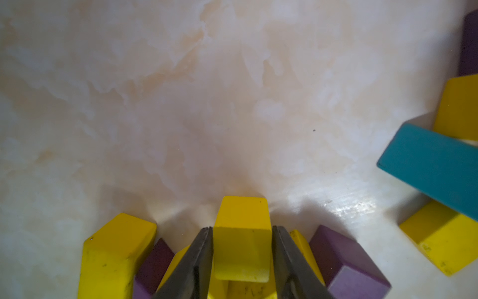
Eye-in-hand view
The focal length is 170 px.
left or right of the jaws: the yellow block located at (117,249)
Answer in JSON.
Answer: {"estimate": "left"}
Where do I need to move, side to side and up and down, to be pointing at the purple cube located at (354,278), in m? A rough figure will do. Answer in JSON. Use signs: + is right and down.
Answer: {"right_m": 0.06, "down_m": 0.01}
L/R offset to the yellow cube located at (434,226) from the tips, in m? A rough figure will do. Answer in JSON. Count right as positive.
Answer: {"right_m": 0.11}
